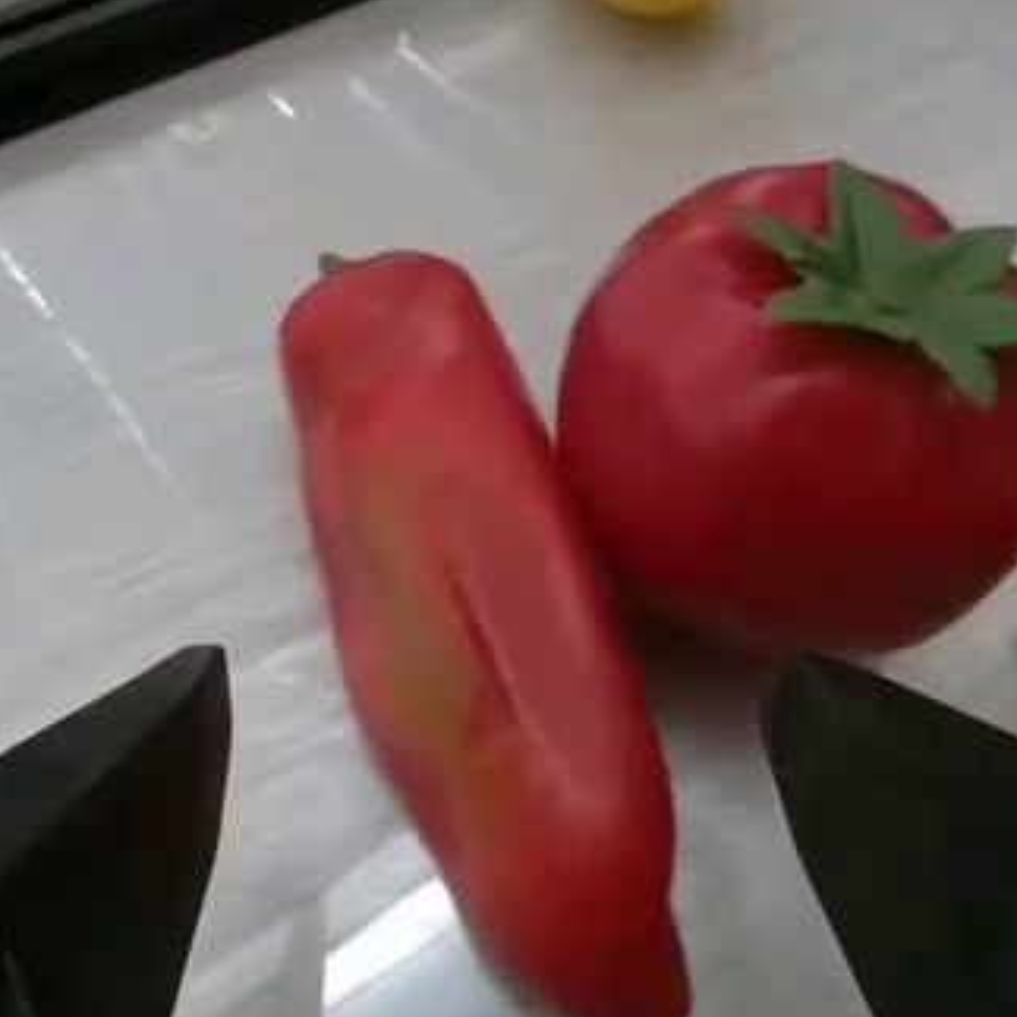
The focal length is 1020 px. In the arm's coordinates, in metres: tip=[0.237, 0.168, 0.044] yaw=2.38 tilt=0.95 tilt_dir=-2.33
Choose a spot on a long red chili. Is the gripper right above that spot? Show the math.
Long red chili: pixel (473, 637)
Going straight down, the gripper lands at: (480, 790)
Error right in the image ~ 0.000 m
Error up in the image ~ 0.019 m
Image right, in the arm's axes = (cos(yaw), sin(yaw)) = (cos(2.38), sin(2.38)) = (-0.724, 0.690)
Image up, in the arm's axes = (-sin(yaw), cos(yaw)) = (-0.690, -0.724)
Move = error right * image right + error up * image up = 0.000 * (-0.724, 0.690) + 0.019 * (-0.690, -0.724) = (-0.013, -0.014) m
Goal = tip + move = (0.237, 0.168) + (-0.013, -0.014) = (0.224, 0.154) m
Distance to move = sqrt((-0.013)**2 + (-0.014)**2) = 0.019 m
Lined up (within 0.02 m)? 0.019 < 0.02, so yes
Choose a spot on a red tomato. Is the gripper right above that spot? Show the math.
Red tomato: pixel (820, 401)
Going straight down, the gripper lands at: (480, 790)
Error right in the image ~ 0.039 m
Error up in the image ~ 0.034 m
Image right, in the arm's axes = (cos(yaw), sin(yaw)) = (cos(2.38), sin(2.38)) = (-0.724, 0.690)
Image up, in the arm's axes = (-sin(yaw), cos(yaw)) = (-0.690, -0.724)
Move = error right * image right + error up * image up = 0.039 * (-0.724, 0.690) + 0.034 * (-0.690, -0.724) = (-0.052, 0.002) m
Goal = tip + move = (0.237, 0.168) + (-0.052, 0.002) = (0.185, 0.170) m
Distance to move = sqrt((-0.052)**2 + 0.002**2) = 0.052 m
Lined up (within 0.02 m)? 0.052 >= 0.02, so no
